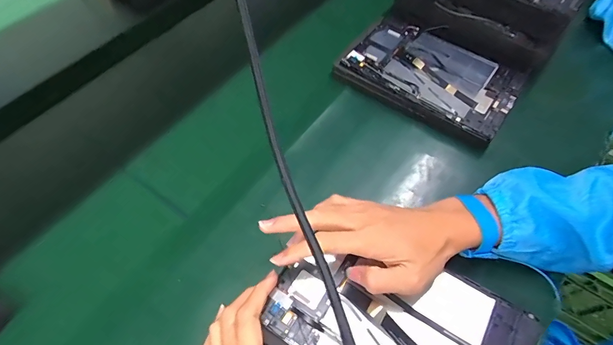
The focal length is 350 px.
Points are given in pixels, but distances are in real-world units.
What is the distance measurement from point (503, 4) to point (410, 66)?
0.473 ft

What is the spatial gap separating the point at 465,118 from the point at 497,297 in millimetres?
233

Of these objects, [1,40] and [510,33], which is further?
[1,40]

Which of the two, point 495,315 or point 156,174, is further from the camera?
point 156,174

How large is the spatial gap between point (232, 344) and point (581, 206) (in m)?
0.360

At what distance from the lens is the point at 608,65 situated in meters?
0.569

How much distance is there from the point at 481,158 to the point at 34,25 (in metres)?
1.298

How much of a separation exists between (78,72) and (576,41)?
0.851 metres

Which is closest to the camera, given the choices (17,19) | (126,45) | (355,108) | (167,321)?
(167,321)

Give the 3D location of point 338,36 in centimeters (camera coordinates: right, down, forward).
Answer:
(6.3, -26.3, 66.7)

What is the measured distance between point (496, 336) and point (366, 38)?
1.469ft

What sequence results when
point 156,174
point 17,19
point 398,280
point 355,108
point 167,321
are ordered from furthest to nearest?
point 17,19 > point 355,108 > point 156,174 > point 167,321 > point 398,280

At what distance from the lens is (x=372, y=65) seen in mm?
520

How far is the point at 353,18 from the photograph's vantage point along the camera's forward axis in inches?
25.08

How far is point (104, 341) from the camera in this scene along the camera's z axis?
1.240ft

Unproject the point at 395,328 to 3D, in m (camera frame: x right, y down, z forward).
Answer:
(0.085, 0.149, 0.332)

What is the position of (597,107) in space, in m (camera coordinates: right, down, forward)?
(0.478, -0.106, 0.567)

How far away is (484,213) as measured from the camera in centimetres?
35.3

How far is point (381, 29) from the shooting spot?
0.562 meters

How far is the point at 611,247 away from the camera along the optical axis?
0.342 m

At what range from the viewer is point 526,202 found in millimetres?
339

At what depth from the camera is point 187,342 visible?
1.219 feet

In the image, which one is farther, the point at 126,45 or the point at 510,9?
the point at 126,45
